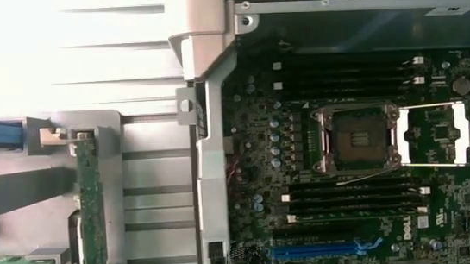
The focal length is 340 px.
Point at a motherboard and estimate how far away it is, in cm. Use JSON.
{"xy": [355, 150], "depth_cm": 36.2}
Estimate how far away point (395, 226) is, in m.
0.369
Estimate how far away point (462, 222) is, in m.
0.363
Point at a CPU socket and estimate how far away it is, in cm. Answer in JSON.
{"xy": [357, 132], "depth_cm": 36.2}
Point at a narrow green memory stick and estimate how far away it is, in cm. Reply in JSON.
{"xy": [87, 221], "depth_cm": 30.2}
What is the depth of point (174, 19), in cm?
20.8
